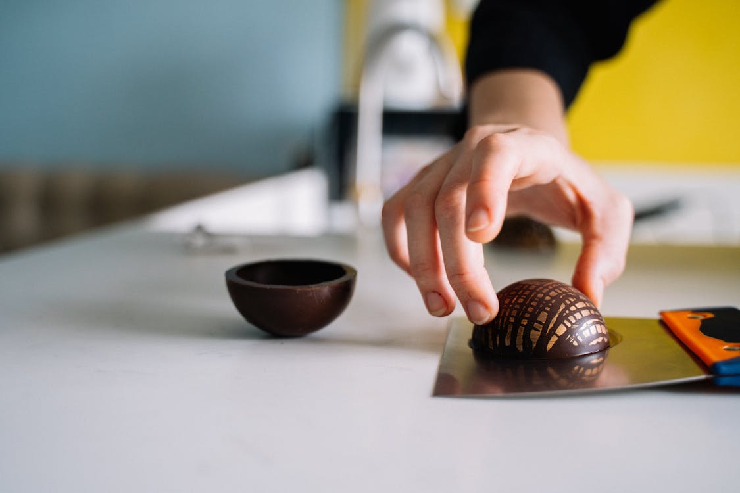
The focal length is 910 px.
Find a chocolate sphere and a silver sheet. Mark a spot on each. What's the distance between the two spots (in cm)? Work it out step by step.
Chocolate sphere: at (542, 323), depth ≈ 46.9 cm
Silver sheet: at (569, 375), depth ≈ 45.0 cm
Gap in the image plane ≈ 2.6 cm
Depth gap = 46.9 − 45.0 = 1.9 cm
Straight-line distance = √(gap in the image plane² + depth gap²) = √(2.6² + 1.9²) = 3.2 cm
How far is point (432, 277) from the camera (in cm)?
53.0
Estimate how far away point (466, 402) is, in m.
0.434
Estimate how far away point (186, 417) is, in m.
0.418
